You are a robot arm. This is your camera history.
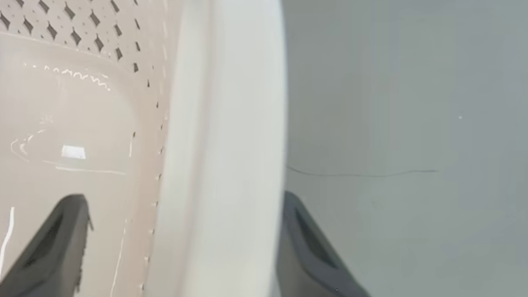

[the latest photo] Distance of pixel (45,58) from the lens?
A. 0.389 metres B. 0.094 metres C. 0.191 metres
C
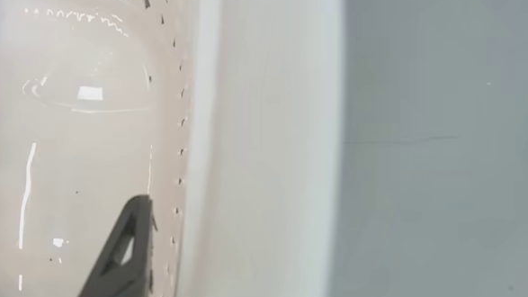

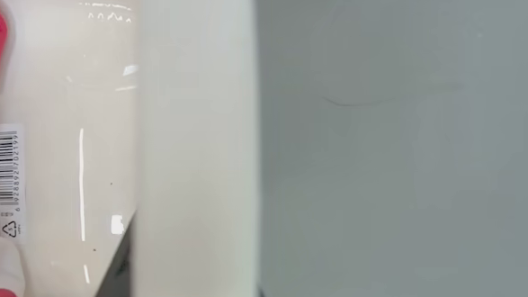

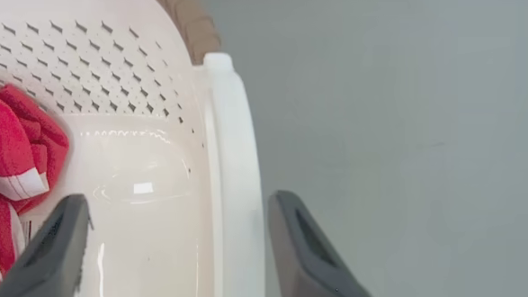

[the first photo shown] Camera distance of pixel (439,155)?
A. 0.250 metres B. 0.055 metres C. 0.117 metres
A
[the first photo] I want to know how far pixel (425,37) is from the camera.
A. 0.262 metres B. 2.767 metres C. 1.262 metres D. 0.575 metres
A
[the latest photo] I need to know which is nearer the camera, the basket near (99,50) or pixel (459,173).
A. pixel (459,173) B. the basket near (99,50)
B
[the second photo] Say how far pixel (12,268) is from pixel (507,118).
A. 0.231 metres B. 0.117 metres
A
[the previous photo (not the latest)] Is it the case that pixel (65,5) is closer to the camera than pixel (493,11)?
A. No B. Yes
B
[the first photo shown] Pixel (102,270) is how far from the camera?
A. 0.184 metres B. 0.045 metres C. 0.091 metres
A
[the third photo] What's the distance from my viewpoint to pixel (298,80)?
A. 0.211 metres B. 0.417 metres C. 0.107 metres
A
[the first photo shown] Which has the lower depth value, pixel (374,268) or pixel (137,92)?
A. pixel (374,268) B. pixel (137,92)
B
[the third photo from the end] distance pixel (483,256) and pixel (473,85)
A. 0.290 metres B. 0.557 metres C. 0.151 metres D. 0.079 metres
D
